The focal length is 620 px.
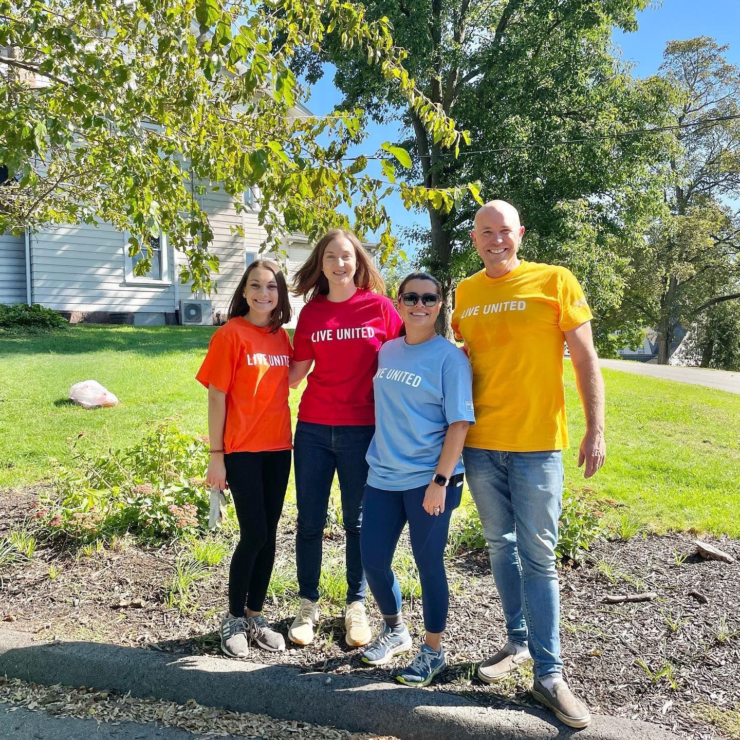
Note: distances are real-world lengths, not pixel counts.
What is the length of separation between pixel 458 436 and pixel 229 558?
210 centimetres

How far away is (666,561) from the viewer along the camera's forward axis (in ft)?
13.2

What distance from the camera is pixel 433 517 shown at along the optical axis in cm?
272

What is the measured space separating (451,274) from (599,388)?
1646 cm

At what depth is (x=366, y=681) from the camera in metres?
2.80

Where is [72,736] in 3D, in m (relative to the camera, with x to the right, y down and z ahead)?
(-1.24, 1.52, 2.58)

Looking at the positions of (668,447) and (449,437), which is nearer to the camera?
(449,437)

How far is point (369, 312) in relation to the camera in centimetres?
316

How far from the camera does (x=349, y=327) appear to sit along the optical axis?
10.2 feet

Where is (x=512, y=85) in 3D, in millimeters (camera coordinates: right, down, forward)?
(3597, -7174, 15703)

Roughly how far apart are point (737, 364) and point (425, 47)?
29.9 meters

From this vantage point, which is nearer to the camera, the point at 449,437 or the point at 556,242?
the point at 449,437

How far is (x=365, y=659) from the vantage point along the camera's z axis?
2.94 m

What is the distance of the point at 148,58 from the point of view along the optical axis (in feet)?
12.5

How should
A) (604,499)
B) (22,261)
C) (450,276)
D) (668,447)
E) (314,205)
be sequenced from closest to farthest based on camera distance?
(314,205), (604,499), (668,447), (22,261), (450,276)

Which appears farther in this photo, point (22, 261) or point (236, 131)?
point (22, 261)

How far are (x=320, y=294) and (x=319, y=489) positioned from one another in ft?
3.31

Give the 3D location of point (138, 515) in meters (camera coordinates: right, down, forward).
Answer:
(-1.56, 0.98, 4.19)

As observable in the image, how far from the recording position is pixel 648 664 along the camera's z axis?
2.94 m

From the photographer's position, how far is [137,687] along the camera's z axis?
2881mm

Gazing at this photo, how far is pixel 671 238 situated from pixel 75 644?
35.1 meters

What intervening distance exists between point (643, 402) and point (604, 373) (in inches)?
168

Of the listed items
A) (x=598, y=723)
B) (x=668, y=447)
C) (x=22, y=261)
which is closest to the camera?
(x=598, y=723)
